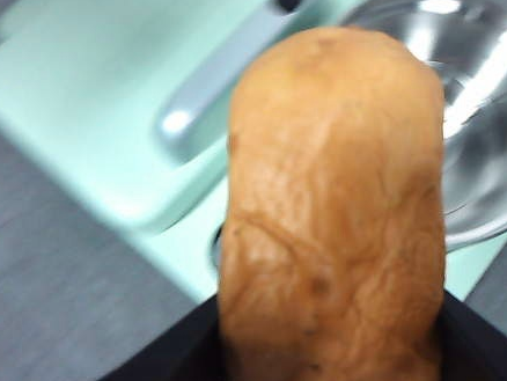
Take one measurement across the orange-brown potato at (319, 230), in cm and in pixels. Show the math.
True size ≈ 4.5 cm
Edge pixels: (223, 226), (444, 236)
Size in the image = √((444 - 223)² + (236 - 226)²) = 221 px
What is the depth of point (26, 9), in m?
0.360
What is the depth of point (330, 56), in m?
0.104
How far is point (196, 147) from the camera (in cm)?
32.8
